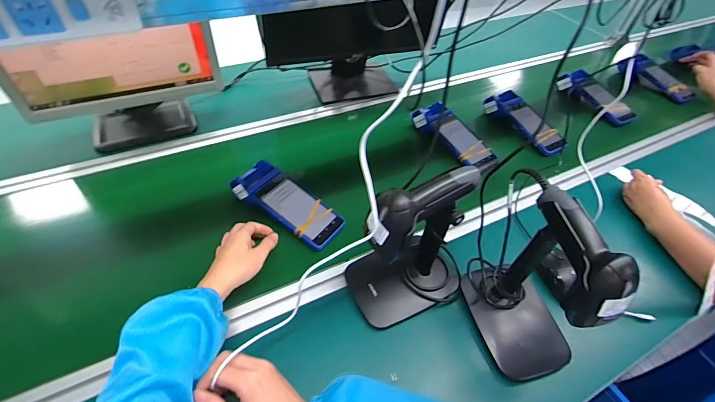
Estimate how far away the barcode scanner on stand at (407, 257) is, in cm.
49.9
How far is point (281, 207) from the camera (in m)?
0.634
